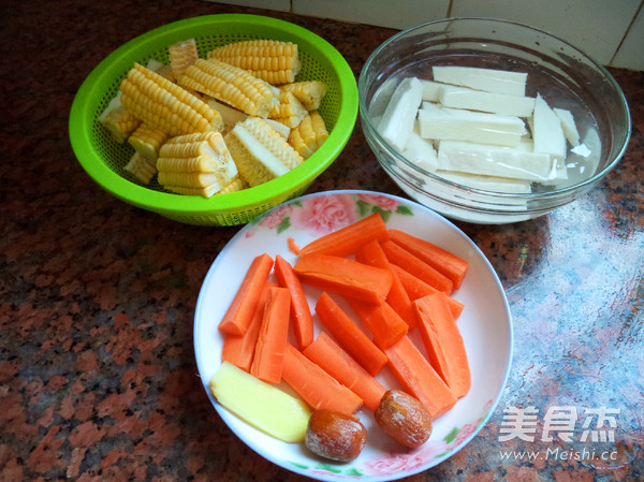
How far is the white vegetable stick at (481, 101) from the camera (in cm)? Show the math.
Opposite edges: (440, 95), (533, 108)
True size ≈ 7.9 cm
Size in pixels = √((533 − 440)² + (108 − 95)²) = 94 px
Focal length ≈ 510 px
Distance = focal length × true size ÷ size in pixels = 510 × 7.9 ÷ 94 = 42.9 cm
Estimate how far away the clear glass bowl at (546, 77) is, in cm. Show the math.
Opposite edges: (361, 123), (632, 123)
True size ≈ 23.4 cm
Size in pixels = 632 − 361 = 271 px
Distance = focal length × true size ÷ size in pixels = 510 × 23.4 ÷ 271 = 44.0 cm
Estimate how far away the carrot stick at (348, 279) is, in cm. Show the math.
Opposite edges: (296, 262), (389, 290)
True size ≈ 6.9 cm
Size in pixels = √((389 − 296)² + (290 − 262)²) = 97 px
Distance = focal length × true size ÷ size in pixels = 510 × 6.9 ÷ 97 = 36.3 cm
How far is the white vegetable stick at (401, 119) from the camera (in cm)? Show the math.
Opposite edges: (418, 79), (388, 143)
True size ≈ 5.8 cm
Size in pixels = √((418 − 388)² + (143 − 79)²) = 71 px
Distance = focal length × true size ÷ size in pixels = 510 × 5.8 ÷ 71 = 41.7 cm
